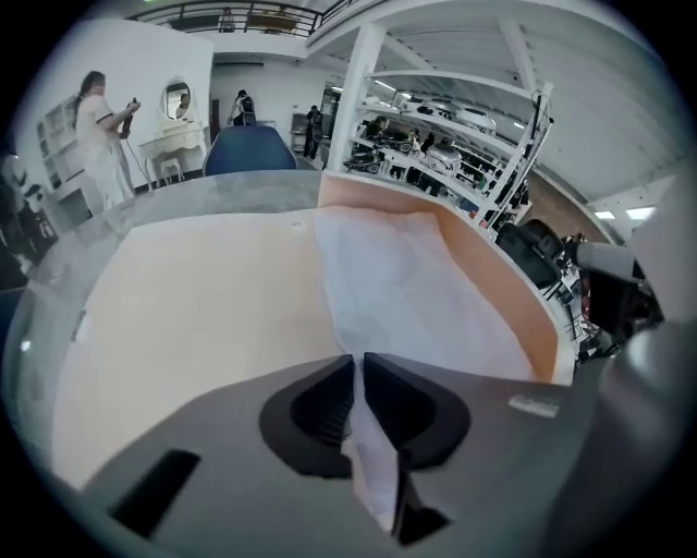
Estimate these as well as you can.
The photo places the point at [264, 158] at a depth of 651 mm.
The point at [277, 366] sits 108 mm from the camera.
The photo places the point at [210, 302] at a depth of 107 mm.
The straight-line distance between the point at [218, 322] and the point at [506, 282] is 291 mm.
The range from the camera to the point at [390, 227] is 220 mm.
